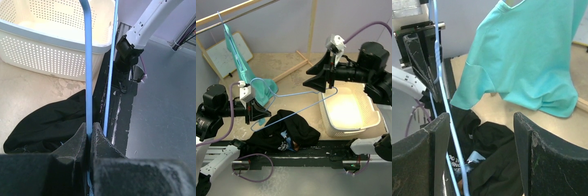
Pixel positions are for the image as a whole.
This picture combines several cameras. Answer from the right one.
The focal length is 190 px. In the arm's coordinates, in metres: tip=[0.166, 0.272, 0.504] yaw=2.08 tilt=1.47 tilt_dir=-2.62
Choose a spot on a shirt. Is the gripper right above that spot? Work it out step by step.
Shirt: at (494, 164)
Spot straight below the gripper: (505, 185)
Error right in the picture ≈ -0.027 m
Error up in the picture ≈ 0.056 m
Picture right, in the arm's axes = (cos(yaw), sin(yaw)) = (cos(2.08), sin(2.08)) = (-0.487, 0.873)
Picture up, in the arm's axes = (-sin(yaw), cos(yaw)) = (-0.873, -0.487)
Move = error right · picture right + error up · picture up = -0.027 · (-0.487, 0.873) + 0.056 · (-0.873, -0.487) = (-0.036, -0.051) m
Target = tip + move = (0.166, 0.272) + (-0.036, -0.051) = (0.130, 0.221) m
Distance to move = √((-0.036)² + (-0.051)²) = 0.062 m
Lined up (within 0.02 m)? 0.062 ≥ 0.02, so no
